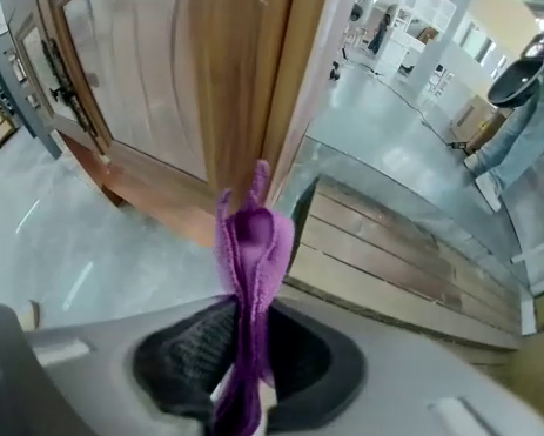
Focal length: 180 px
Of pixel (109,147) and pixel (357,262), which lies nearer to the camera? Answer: pixel (109,147)
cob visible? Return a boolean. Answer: false
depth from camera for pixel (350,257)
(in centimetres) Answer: 51.0 cm
